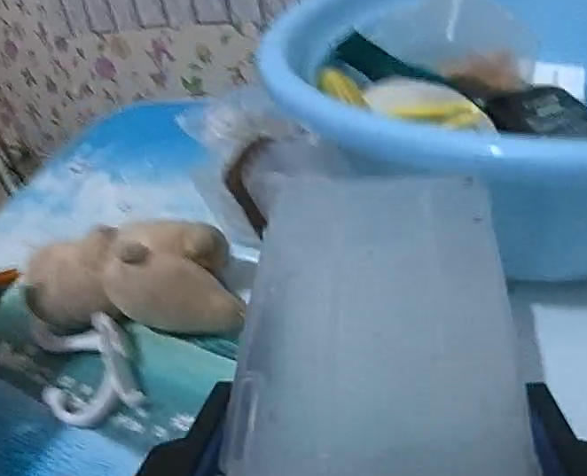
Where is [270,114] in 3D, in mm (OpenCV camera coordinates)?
(-14, -69, 304)

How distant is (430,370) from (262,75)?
0.147 meters

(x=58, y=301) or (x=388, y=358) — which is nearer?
(x=388, y=358)

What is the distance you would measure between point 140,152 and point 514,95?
0.275 meters

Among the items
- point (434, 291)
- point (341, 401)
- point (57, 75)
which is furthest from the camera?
point (57, 75)

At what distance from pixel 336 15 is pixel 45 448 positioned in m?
0.269

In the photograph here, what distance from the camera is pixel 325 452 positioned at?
97 millimetres

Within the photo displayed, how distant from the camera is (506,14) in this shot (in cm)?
23.3

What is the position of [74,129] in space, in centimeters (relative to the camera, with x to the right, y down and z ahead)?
(-59.8, -28.8, 137.3)

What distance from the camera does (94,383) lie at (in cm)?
24.0

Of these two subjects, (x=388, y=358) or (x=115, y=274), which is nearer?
(x=388, y=358)

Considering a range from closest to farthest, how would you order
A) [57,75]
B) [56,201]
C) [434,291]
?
1. [434,291]
2. [56,201]
3. [57,75]

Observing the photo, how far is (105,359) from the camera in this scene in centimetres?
22.9

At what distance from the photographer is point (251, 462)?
3.84 inches

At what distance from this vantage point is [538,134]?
0.242 metres

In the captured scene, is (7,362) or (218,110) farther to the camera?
(218,110)

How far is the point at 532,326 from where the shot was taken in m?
0.205

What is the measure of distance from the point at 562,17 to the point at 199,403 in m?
0.307

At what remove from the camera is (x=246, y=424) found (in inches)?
4.10

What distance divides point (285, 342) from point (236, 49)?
0.927 metres

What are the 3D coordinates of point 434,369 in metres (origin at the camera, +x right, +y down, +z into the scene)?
(0.029, 0.028, 0.109)

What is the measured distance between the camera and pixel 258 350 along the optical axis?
11.7 cm

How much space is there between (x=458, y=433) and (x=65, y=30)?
4.202ft
